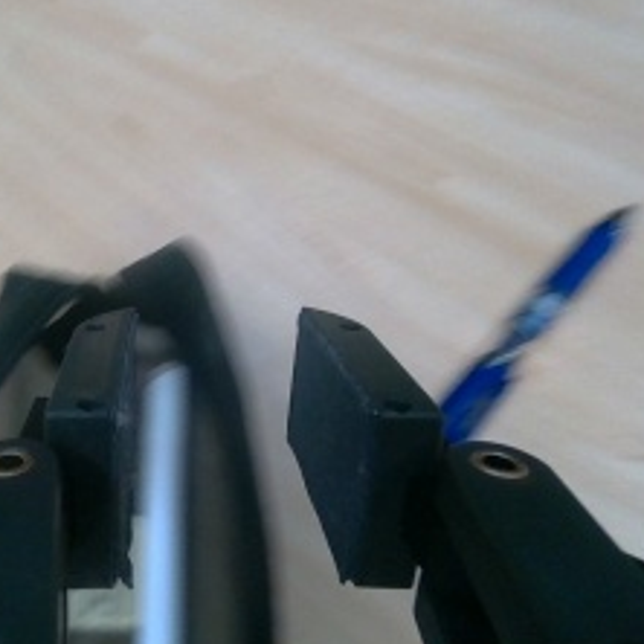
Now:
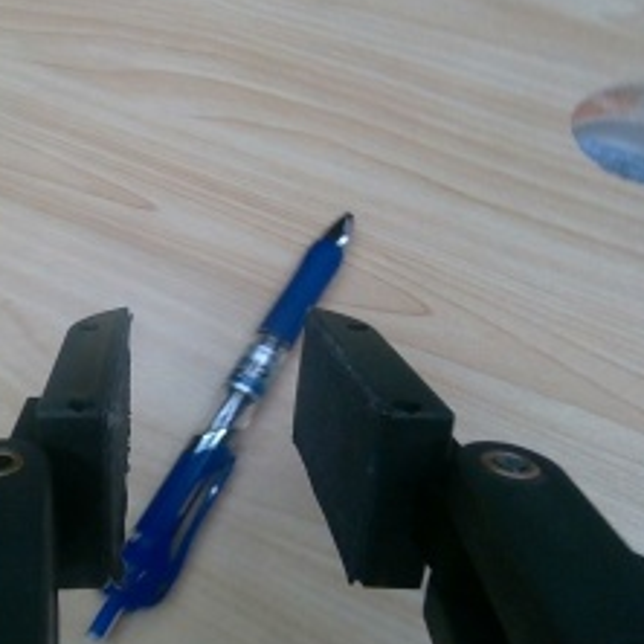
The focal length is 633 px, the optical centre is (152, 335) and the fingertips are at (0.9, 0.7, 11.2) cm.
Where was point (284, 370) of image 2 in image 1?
[566, 319]
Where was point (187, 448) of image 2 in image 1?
[476, 363]
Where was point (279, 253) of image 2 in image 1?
[559, 229]
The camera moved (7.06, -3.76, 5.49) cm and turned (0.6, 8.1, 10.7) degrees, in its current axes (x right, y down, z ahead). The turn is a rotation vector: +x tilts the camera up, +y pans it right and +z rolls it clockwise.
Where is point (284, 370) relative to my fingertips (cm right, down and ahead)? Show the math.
In image 1: (566, 319)
Lens distortion: small
Corrected for the turn = (566, 319) rotated by (-0.6, -8.1, -10.7) degrees = (440, 264)
Disparity in x = 440 − 284 = 156 px
Pixels from centre = 440 − 152 = 288 px
Depth = (focal length × move right − pixels from centre × move ahead) / disparity = (633 × 7.06 − 288 × 5.49) / 156 = (4468.98 − 1581.12) / 156 = 2887.86 / 156 = 18.5 cm
Right of the camera = (x − centre x) × depth / focal length = (284 − 152) × 18.5 / 633 = 3.9 cm
Down from the camera = (y − centre y) × depth / focal length = (370 − 335) × 18.5 / 633 = 1.0 cm
Offset = (right, down, depth) − fingertips = (3.9, 1.0, 18.5) − (0.9, 0.7, 11.2) = (3.0, 0.3, 7.3) cm
Between the fingers? no
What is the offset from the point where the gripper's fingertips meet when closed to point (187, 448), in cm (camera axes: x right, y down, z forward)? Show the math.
In image 1: (476, 363)
Lens distortion: small
Corrected for the turn = (476, 363) rotated by (-0.6, -8.1, -10.7) degrees = (371, 319)
Disparity in x = 371 − 187 = 184 px
Pixels from centre = 371 − 152 = 219 px
Depth = (focal length × move right − pixels from centre × move ahead) / disparity = (633 × 7.06 − 219 × 5.49) / 184 = (4468.98 − 1202.31) / 184 = 3266.67 / 184 = 17.8 cm
Right of the camera = (x − centre x) × depth / focal length = (187 − 152) × 17.8 / 633 = 1.0 cm
Down from the camera = (y − centre y) × depth / focal length = (448 − 335) × 17.8 / 633 = 3.2 cm
Offset = (right, down, depth) − fingertips = (1.0, 3.2, 17.8) − (0.9, 0.7, 11.2) = (0.1, 2.5, 6.6) cm
Between the fingers? no
